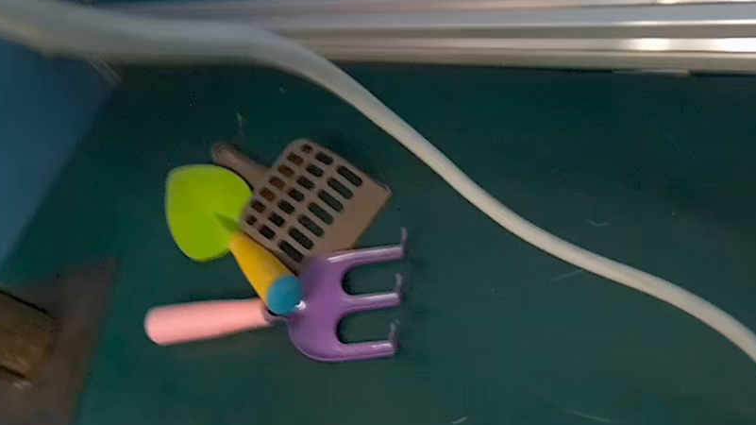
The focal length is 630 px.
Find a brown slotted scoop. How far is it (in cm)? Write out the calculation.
Location: (315, 197)
Edge pixels: (255, 241), (318, 146)
Size in the image = sqrt((318 - 255)^2 + (241 - 146)^2) = 114 px
Real size: about 8.1 cm
Distance = focal length * real size / size in the image = 630 * 8.1 / 114 = 44.8 cm
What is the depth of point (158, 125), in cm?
65.1
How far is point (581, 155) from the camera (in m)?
0.392
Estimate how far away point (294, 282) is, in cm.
41.5
